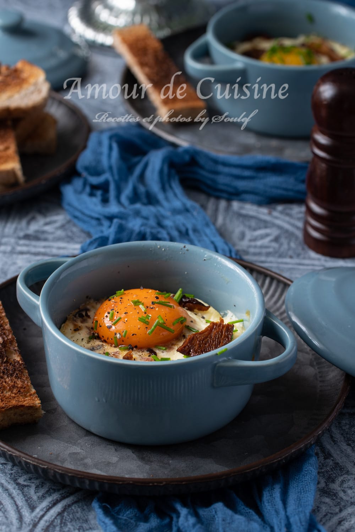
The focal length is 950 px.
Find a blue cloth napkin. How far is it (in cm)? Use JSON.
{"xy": [157, 191], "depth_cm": 61.8}
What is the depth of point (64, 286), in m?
0.453
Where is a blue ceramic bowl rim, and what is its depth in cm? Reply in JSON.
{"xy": [143, 363], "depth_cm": 40.2}
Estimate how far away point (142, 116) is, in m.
0.679
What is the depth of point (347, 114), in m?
0.521
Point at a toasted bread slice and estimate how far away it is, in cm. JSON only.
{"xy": [156, 72], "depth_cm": 70.4}
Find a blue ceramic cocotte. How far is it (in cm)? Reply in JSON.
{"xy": [153, 384], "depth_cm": 40.7}
